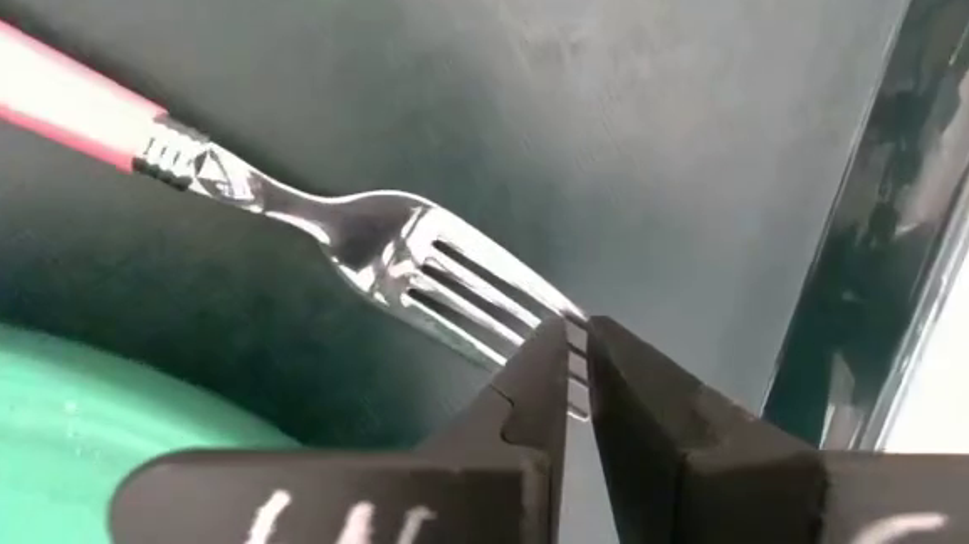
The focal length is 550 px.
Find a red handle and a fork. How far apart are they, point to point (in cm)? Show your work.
Red handle: at (46, 93), depth ≈ 9.5 cm
Fork: at (424, 266), depth ≈ 11.9 cm
Offset in the image plane ≈ 7.0 cm
Depth offset = 11.9 − 9.5 = 2.4 cm
Straight-line distance = √(offset in the image plane² + depth offset²) = √(7.0² + 2.4²) = 7.4 cm
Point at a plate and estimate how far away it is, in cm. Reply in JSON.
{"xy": [46, 467], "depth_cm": 11.1}
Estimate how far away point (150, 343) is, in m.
0.117
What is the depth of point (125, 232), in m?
0.110
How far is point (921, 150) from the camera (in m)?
0.123
